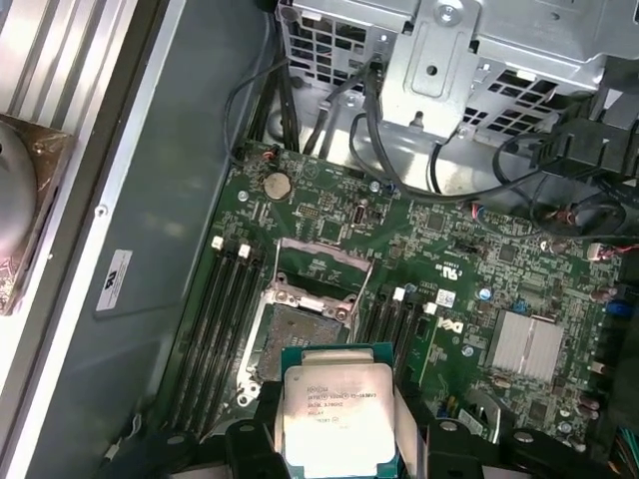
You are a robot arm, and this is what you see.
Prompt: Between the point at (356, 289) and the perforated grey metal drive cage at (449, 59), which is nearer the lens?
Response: The perforated grey metal drive cage at (449, 59).

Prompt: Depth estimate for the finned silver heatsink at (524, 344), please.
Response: 28.1 cm.

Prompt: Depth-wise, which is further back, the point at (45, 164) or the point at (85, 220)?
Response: The point at (45, 164).

